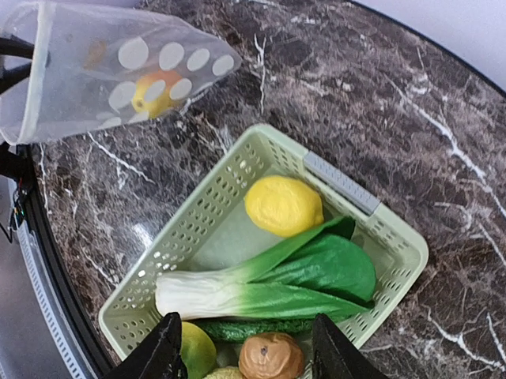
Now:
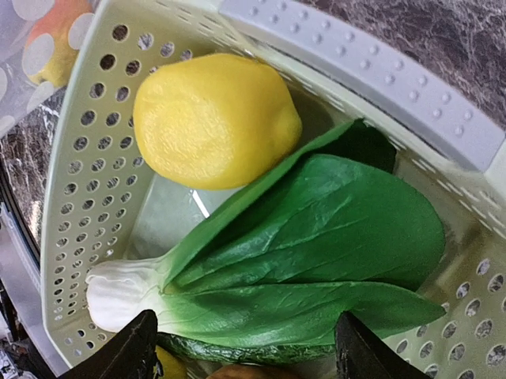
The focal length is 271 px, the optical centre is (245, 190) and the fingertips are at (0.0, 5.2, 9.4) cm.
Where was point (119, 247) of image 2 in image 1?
[181, 264]
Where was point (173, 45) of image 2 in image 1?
[259, 158]
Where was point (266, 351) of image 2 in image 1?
[282, 324]
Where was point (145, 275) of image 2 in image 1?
[217, 279]
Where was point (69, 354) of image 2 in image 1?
[116, 337]
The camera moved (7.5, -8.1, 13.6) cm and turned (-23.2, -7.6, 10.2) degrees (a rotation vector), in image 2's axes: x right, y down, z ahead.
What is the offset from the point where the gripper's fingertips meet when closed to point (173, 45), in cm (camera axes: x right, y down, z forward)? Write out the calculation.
In image 1: (259, 158)
Lens distortion: too large to triangulate
Estimated depth ≈ 12.7 cm
Right of the camera ≈ -3.9 cm
Down from the camera ≈ -7.7 cm
From the fingertips = (right, down, depth) - fingertips = (-3.9, -7.7, 12.7) - (0.0, 5.2, 9.4) = (-3.9, -12.9, 3.3) cm
If I closed now, would that point be between the fingertips? no
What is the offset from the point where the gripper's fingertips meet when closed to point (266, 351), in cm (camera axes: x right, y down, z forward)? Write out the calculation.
In image 1: (282, 324)
Lens distortion: large, but it has little effect on this depth
Without the rotation = (282, 324) rotated by (23.2, 7.6, -10.2) degrees = (327, 196)
Parallax in y = 196 - 351 = -155 px
Pixels from centre = 196 - 190 = 6 px
Depth = (focal length · move down - pixels from centre · move ahead) / parallax = (271 · (-8.1) - 6 · 13.6) / (-155) = (-2195.1 - 81.6) / (-155) = -2276.7 / (-155) = 14.7 cm
Right of the camera ≈ 1.2 cm
Down from the camera ≈ 10.0 cm
From the fingertips = (right, down, depth) - fingertips = (1.2, 10.0, 14.7) - (0.0, 5.2, 9.4) = (1.2, 4.8, 5.3) cm
If I closed now, would that point be between the fingertips? no
